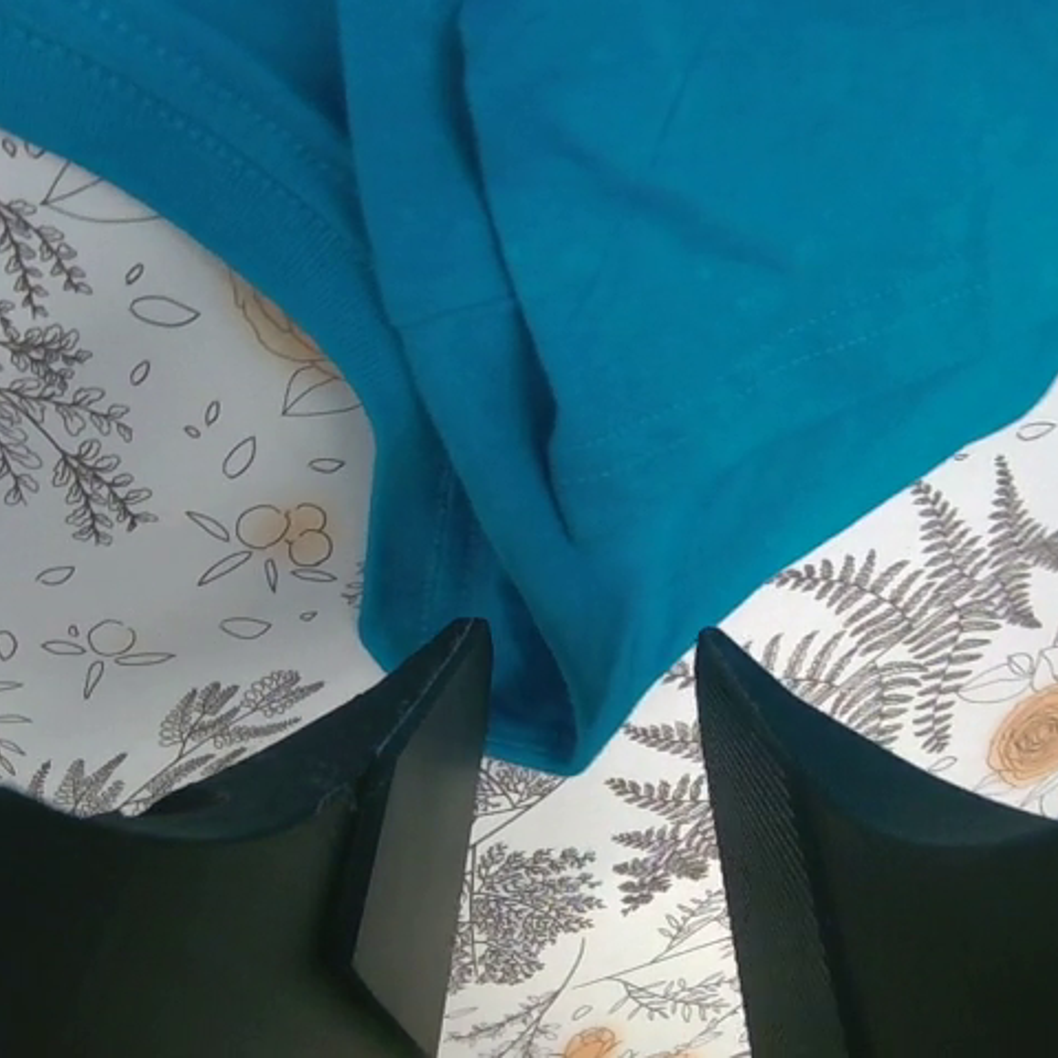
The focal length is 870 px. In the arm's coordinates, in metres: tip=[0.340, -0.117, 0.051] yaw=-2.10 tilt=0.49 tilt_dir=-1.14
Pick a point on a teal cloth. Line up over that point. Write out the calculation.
Teal cloth: at (666, 281)
Spot straight below the gripper: (567, 607)
Error right in the picture ≈ 0.020 m
Error up in the picture ≈ 0.056 m
Picture right, in the arm's axes = (cos(yaw), sin(yaw)) = (cos(-2.10), sin(-2.10)) = (-0.505, -0.863)
Picture up, in the arm's axes = (-sin(yaw), cos(yaw)) = (0.863, -0.505)
Move = error right × picture right + error up × picture up = 0.020 × (-0.505, -0.863) + 0.056 × (0.863, -0.505) = (0.038, -0.046) m
New position = tip + move = (0.340, -0.117) + (0.038, -0.046) = (0.378, -0.163) m
Distance to move = √(0.038² + (-0.046)²) = 0.060 m
Already lined up (within 0.02 m)? 0.060 ≥ 0.02, so no
